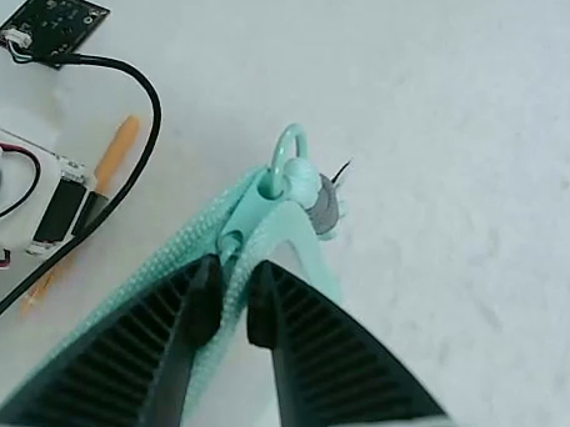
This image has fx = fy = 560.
measured depth of the spot at (323, 3) ... 34cm
deeper of the spot at (80, 423) and the spot at (555, 98) ... The spot at (555, 98)
the spot at (125, 227) distance to camera ... 33cm
sensor-to-spot at (528, 415) distance ... 29cm
lens-to-spot at (450, 351) distance ... 30cm
camera-to-spot at (365, 299) distance ... 31cm
